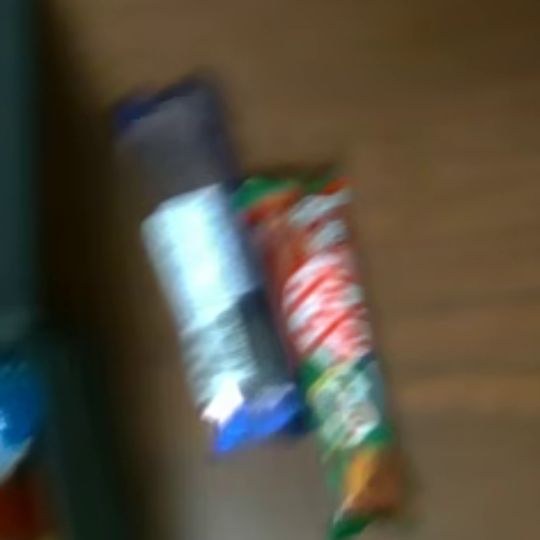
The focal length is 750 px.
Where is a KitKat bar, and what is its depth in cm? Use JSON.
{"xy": [295, 212], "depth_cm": 28.1}
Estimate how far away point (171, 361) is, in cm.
30.1
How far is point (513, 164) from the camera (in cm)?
29.7
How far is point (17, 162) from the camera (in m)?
0.239
